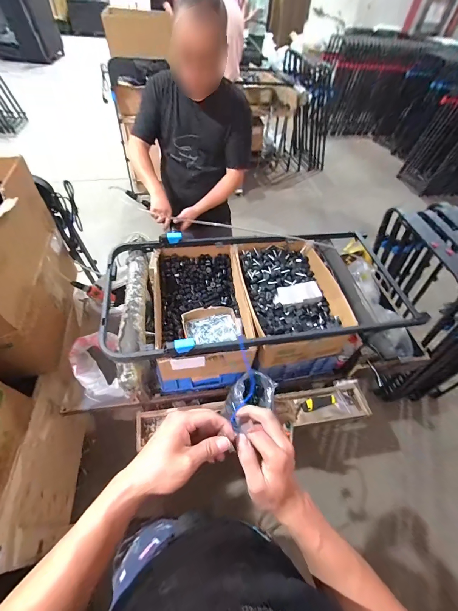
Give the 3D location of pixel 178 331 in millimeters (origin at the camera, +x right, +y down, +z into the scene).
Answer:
(-178, 94, 961)

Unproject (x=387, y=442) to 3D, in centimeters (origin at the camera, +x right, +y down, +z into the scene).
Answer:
(99.9, 86.5, 170.3)

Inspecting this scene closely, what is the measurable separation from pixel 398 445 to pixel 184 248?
1.77m

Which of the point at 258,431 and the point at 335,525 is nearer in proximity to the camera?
the point at 258,431

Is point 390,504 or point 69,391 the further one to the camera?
point 390,504

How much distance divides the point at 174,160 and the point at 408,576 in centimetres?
214.8

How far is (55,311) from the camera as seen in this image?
3.333ft

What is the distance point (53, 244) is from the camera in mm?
1056

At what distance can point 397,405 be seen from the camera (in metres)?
1.74

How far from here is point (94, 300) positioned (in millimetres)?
1067

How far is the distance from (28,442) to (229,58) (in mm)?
2853

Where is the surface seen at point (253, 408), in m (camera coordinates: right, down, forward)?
(0.036, 0.150, 0.391)

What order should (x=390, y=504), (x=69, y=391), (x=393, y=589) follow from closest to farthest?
(x=69, y=391), (x=393, y=589), (x=390, y=504)

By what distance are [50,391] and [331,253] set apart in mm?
1244

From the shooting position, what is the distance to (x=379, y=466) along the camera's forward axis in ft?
5.51

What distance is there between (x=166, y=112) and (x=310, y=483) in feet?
6.08

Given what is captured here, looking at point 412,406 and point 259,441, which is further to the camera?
point 412,406

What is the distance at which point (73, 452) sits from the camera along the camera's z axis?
1.21m

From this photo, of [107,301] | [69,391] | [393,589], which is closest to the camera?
[107,301]

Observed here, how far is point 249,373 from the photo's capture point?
947mm

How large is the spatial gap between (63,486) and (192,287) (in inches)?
38.78

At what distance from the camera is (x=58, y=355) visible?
1.07 metres

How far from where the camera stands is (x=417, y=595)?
1.24m
